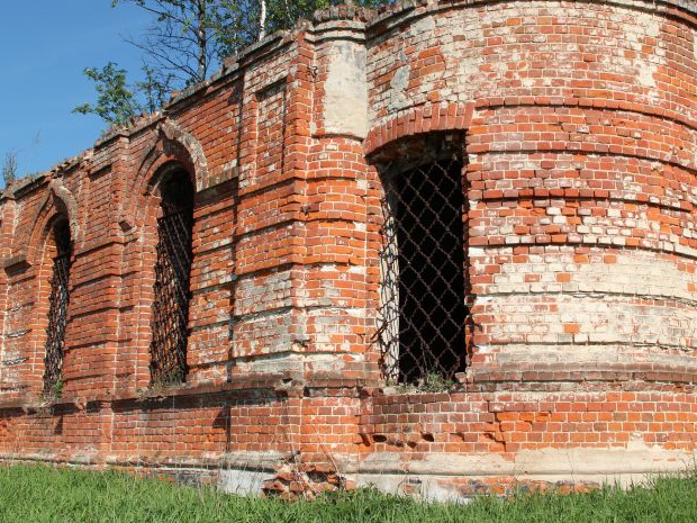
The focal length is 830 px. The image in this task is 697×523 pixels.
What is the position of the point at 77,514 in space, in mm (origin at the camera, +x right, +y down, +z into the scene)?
(-1885, 1755, 5832)

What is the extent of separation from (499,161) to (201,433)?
405 centimetres

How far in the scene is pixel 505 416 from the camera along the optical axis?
21.5ft

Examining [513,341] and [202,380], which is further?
[202,380]

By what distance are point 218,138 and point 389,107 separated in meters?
2.27

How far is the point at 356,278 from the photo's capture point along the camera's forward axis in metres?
7.62

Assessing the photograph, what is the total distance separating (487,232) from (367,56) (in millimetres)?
2342

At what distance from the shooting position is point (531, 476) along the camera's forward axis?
6342 mm

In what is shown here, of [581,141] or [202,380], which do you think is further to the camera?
[202,380]

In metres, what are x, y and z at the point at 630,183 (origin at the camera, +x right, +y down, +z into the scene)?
(2.35, -0.65, 6.96)

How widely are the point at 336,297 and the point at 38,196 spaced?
7.40m

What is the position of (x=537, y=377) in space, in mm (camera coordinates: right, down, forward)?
(1479, 903, 6544)

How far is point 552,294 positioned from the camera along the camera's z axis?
673 cm

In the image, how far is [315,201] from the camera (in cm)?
776

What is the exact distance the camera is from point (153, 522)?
5.45m

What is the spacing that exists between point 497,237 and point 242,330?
8.93 feet

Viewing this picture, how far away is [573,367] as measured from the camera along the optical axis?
6.57 meters

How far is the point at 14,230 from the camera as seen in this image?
13664 millimetres

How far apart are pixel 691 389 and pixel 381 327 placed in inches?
105

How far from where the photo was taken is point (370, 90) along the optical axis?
315 inches

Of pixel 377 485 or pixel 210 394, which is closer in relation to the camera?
pixel 377 485
